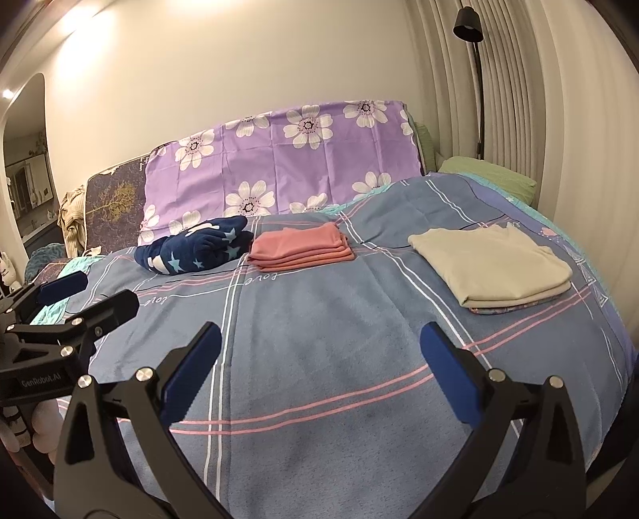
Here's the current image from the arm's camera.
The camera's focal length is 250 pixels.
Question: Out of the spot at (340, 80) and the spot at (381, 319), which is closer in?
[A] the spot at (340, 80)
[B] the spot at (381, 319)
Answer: [B] the spot at (381, 319)

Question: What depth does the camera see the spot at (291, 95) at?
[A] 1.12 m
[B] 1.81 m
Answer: [A] 1.12 m

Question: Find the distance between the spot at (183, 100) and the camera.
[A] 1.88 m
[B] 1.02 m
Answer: [B] 1.02 m

